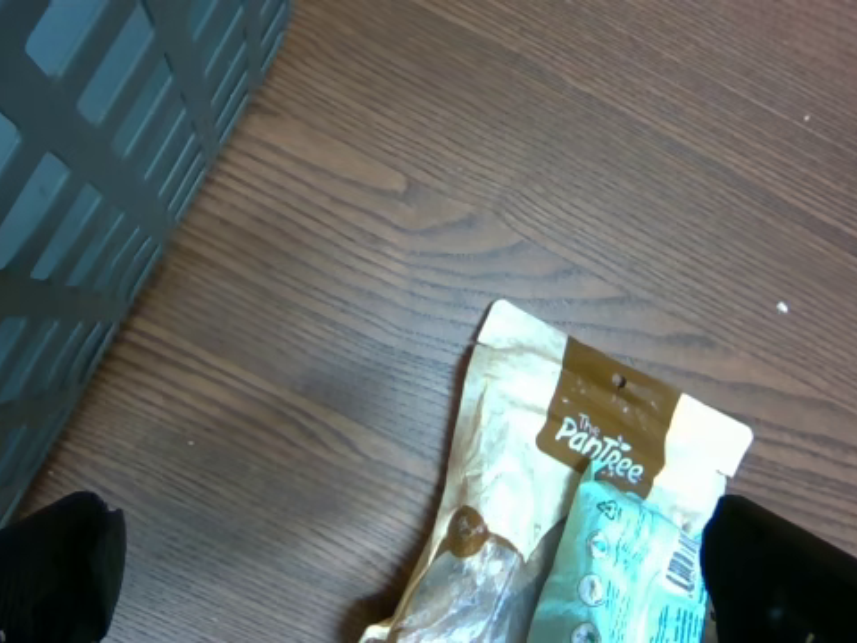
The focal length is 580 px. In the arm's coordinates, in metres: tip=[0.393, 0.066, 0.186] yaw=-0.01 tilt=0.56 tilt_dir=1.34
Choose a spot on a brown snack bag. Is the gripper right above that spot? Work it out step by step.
Brown snack bag: at (559, 409)
Spot straight below the gripper: (339, 425)
Error right in the picture ≈ 0.106 m
Error up in the picture ≈ 0.008 m
Picture right, in the arm's axes = (cos(yaw), sin(yaw)) = (cos(-0.01), sin(-0.01)) = (1.000, -0.010)
Picture up, in the arm's axes = (-sin(yaw), cos(yaw)) = (0.010, 1.000)
Move = error right × picture right + error up × picture up = 0.106 × (1.000, -0.010) + 0.008 × (0.010, 1.000) = (0.106, 0.007) m
Target = tip + move = (0.393, 0.066) + (0.106, 0.007) = (0.499, 0.073) m
Distance to move = √(0.106² + 0.007²) = 0.106 m
Lined up (within 0.02 m)? 0.106 ≥ 0.02, so no
